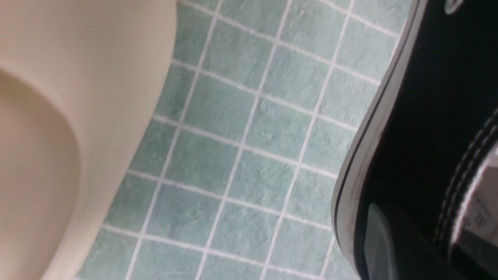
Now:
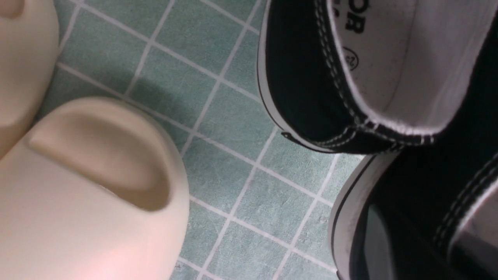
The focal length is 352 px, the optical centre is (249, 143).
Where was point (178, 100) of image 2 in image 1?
out of view
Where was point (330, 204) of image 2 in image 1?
[303, 2]
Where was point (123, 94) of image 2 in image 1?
out of view
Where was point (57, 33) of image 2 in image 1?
out of view
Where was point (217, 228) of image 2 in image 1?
[203, 33]
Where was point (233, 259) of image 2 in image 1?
[223, 62]
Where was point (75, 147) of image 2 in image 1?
out of view
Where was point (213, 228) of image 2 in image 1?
[199, 34]
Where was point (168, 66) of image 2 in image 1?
out of view
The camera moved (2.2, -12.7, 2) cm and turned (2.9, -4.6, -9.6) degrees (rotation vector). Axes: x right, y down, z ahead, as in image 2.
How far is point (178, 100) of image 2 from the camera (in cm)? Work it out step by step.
In image 1: out of view, so can't triangulate
Depth ≈ 23.1 cm
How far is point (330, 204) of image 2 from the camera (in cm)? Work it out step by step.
In image 1: (303, 2)
Lens distortion: small
Without the rotation = (303, 2) rotated by (-2.9, 4.6, 9.6) degrees = (352, 33)
Shift in y = 33 − 204 = -171 px
Pixels from centre = 33 − 143 = -110 px
Depth = (focal length × move down − pixels from centre × move ahead) / shift = (352 × (-12.7) − (-110) × 2) / (-171) = (-4470.4 − (-220)) / (-171) = -4250.4 / (-171) = 24.9 cm
